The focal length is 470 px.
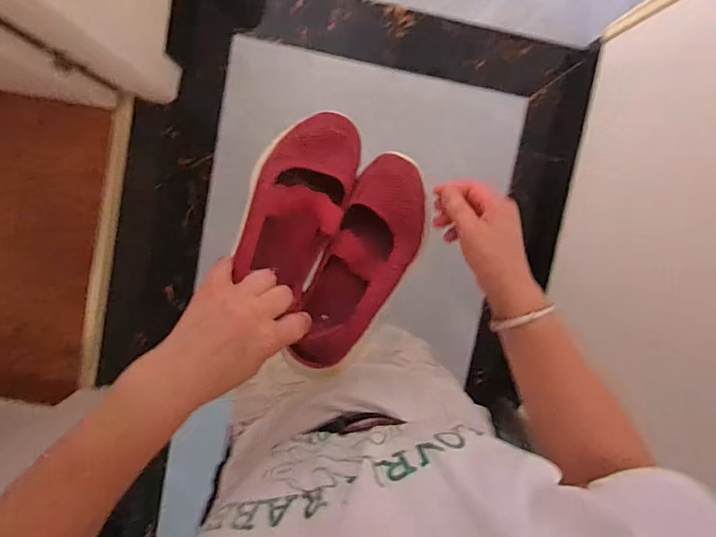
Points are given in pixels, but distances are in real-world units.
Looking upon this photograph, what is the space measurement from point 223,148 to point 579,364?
3.632 ft

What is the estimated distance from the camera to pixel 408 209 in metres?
0.477

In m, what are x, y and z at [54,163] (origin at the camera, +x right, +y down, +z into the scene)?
(-0.805, -0.278, 1.247)

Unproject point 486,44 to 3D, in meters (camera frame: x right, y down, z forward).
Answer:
(0.344, -0.599, 1.259)

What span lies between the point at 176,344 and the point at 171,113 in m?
1.064

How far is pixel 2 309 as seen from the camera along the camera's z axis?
4.327 ft

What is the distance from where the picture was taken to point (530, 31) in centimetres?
137.8

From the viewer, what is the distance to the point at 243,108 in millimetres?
1276

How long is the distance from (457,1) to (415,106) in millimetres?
323

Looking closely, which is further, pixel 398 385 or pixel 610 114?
pixel 610 114

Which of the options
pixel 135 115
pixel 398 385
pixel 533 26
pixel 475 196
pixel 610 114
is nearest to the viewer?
pixel 475 196

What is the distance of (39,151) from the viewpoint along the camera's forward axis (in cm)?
120.5

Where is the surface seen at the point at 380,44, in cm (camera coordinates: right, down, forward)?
(6.0, -60.9, 128.1)

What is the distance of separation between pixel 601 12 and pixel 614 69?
40.2 cm

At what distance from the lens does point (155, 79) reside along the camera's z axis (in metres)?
1.160

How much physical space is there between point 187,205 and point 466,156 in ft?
2.592

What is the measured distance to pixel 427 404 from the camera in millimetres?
495

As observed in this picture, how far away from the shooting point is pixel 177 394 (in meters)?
0.343

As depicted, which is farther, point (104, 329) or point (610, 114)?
point (104, 329)

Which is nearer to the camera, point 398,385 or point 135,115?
point 398,385

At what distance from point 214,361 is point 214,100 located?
1.117 metres

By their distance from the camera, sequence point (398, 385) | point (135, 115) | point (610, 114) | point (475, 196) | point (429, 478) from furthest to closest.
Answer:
point (135, 115) → point (610, 114) → point (398, 385) → point (475, 196) → point (429, 478)

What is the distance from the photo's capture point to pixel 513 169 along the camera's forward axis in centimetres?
131.4
